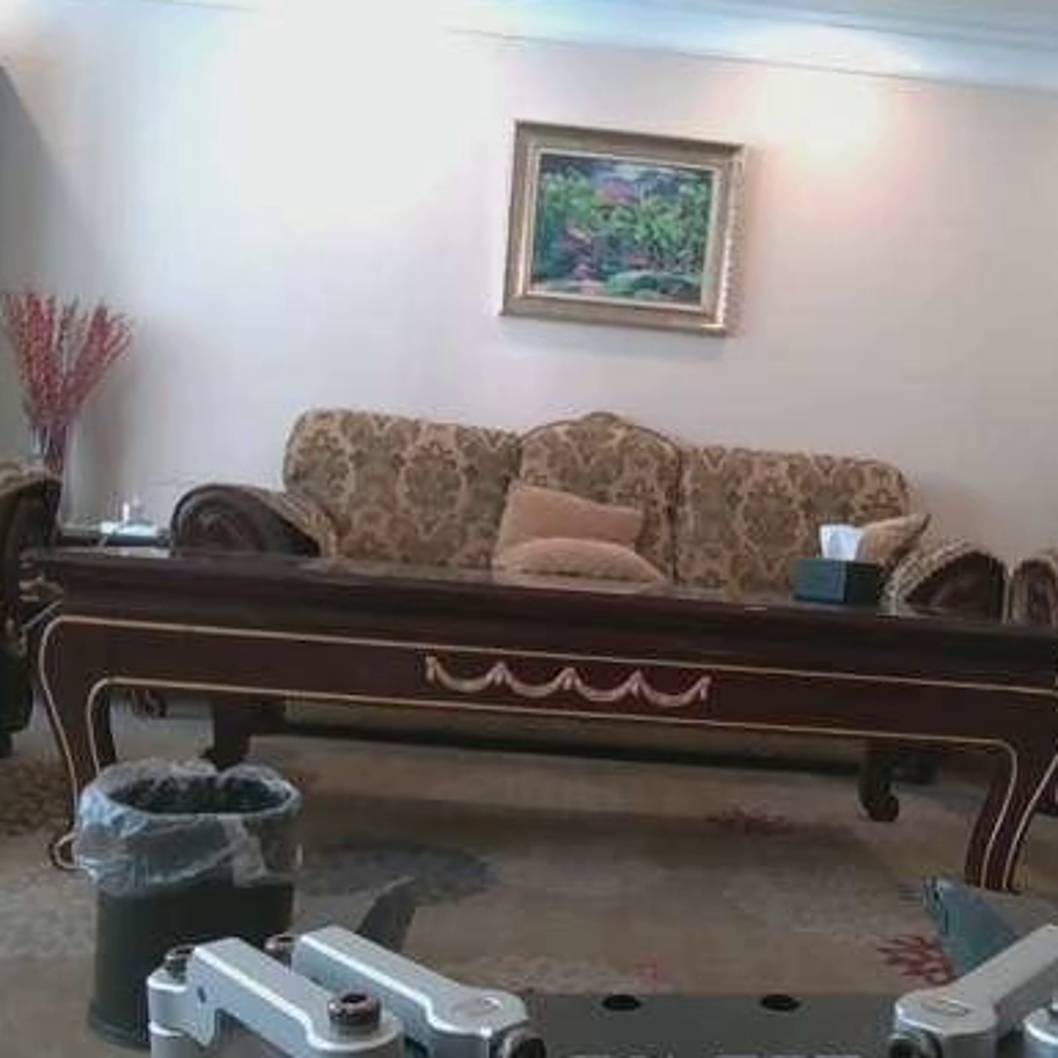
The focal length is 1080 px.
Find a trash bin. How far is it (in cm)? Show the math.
Pixel: (185, 850)
Edge pixels: (97, 904), (292, 904)
Size in the image = 292 - 97 = 195 px
Real size: about 20.8 cm
Distance from the camera = focal length * real size / size in the image = 1080 * 20.8 / 195 = 115.2 cm
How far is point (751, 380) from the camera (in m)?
3.85
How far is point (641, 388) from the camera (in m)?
3.84
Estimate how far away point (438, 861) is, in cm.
194.4
